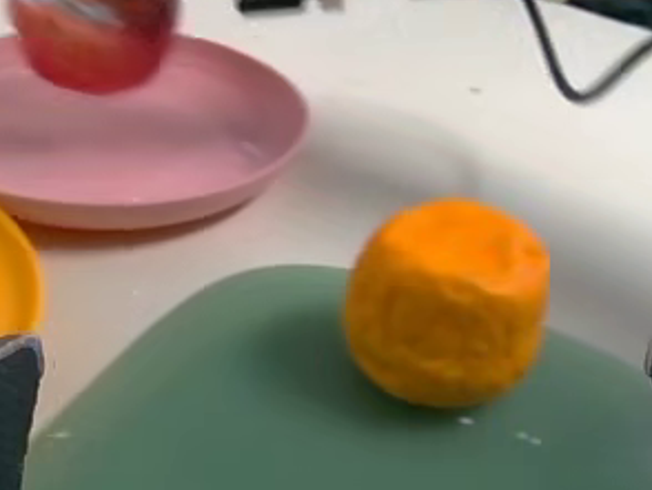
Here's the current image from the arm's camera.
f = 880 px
What's the z-distance of the orange fruit from the camera?
(1) 36.6 cm (2) 25.8 cm
(2) 25.8 cm
What gripper opening do I need for the orange fruit?
(1) 1.4 cm (2) 6.2 cm (3) 2.9 cm
(2) 6.2 cm
